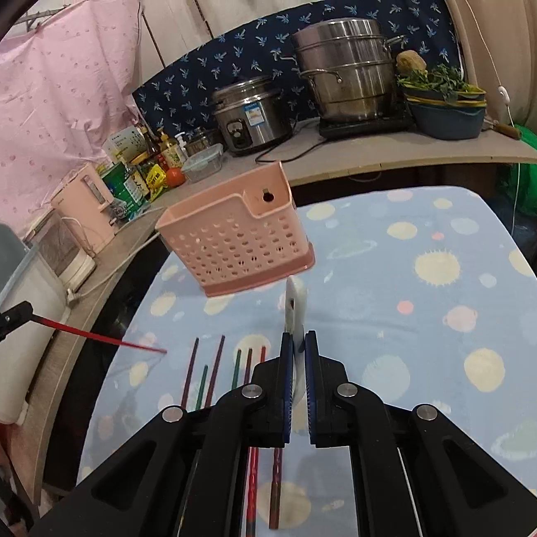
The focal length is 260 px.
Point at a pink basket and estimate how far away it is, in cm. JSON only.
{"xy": [236, 244], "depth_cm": 32.8}
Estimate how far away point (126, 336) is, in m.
0.40
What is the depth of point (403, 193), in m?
0.44
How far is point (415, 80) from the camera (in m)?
0.47
